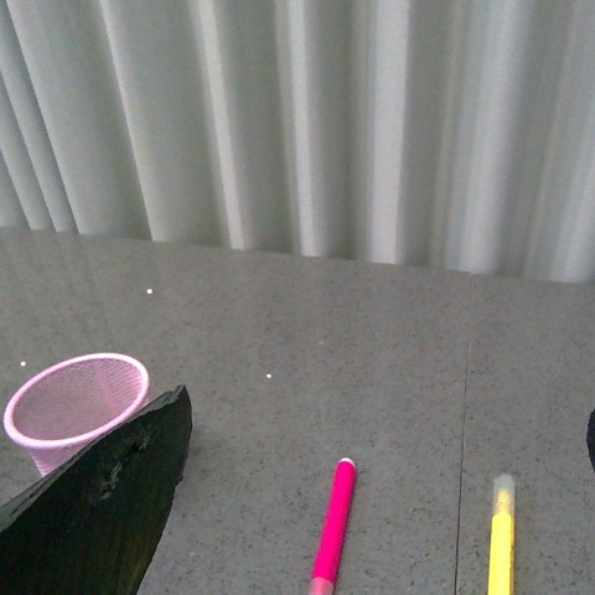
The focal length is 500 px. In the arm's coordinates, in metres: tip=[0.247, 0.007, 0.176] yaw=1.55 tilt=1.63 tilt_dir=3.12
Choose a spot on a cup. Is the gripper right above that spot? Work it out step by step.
Cup: at (73, 402)
Spot straight below the gripper: below the picture
Offset right in the picture: about -0.218 m
Offset up in the picture: about 0.212 m
Picture right, in the arm's axes = (cos(yaw), sin(yaw)) = (cos(1.55), sin(1.55)) = (0.021, 1.000)
Picture up, in the arm's axes = (-sin(yaw), cos(yaw)) = (-1.000, 0.021)
Move = offset right * picture right + offset up * picture up = -0.218 * (0.021, 1.000) + 0.212 * (-1.000, 0.021) = (-0.217, -0.214) m
New position = tip + move = (0.247, 0.007) + (-0.217, -0.214) = (0.030, -0.207) m
Length of the move = sqrt((-0.217)^2 + (-0.214)^2) = 0.305 m
Lined up (within 0.02 m)? 0.305 >= 0.02, so no
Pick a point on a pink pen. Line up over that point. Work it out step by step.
Pink pen: at (335, 518)
Spot straight below the gripper: below the picture
Offset right in the picture: about -0.026 m
Offset up in the picture: about 0.158 m
Picture right, in the arm's axes = (cos(yaw), sin(yaw)) = (cos(1.55), sin(1.55)) = (0.021, 1.000)
Picture up, in the arm's axes = (-sin(yaw), cos(yaw)) = (-1.000, 0.021)
Move = offset right * picture right + offset up * picture up = -0.026 * (0.021, 1.000) + 0.158 * (-1.000, 0.021) = (-0.159, -0.023) m
New position = tip + move = (0.247, 0.007) + (-0.159, -0.023) = (0.088, -0.016) m
Length of the move = sqrt((-0.159)^2 + (-0.023)^2) = 0.161 m
Lined up already (within 0.02 m)? 0.161 >= 0.02, so no
